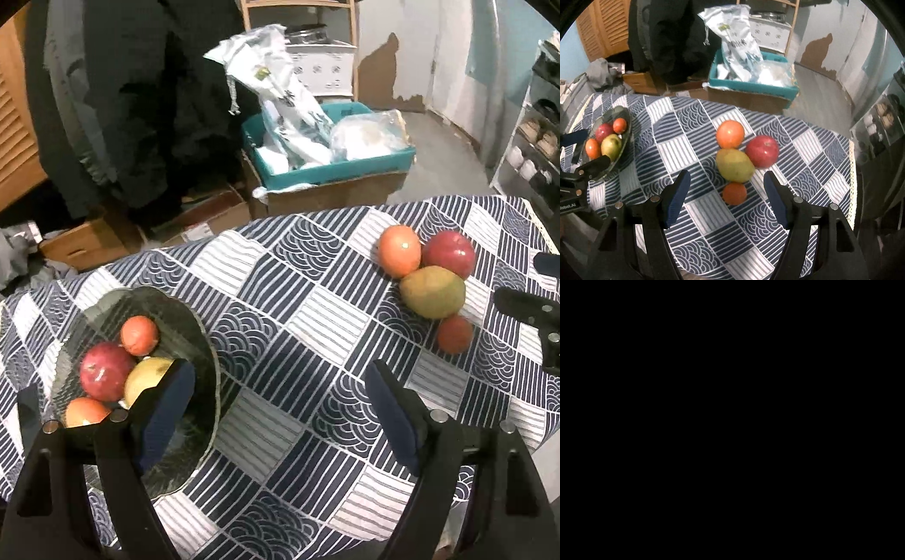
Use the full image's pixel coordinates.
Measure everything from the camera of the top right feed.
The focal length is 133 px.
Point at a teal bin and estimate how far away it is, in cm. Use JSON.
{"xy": [749, 86], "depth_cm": 44.4}
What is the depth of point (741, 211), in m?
0.24
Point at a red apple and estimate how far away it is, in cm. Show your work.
Pixel: (762, 151)
Edges: (754, 137), (773, 164)
Size in the image = √((773 − 754)² + (164 − 137)²) = 33 px
True size ≈ 6.5 cm
Distance from the camera = focal length × true size / size in the image = 133 × 6.5 / 33 = 26.2 cm
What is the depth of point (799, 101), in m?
0.92
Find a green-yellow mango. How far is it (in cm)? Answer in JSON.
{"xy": [734, 165], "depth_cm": 22.7}
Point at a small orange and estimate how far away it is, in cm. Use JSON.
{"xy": [734, 193], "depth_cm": 22.5}
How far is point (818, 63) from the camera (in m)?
1.12
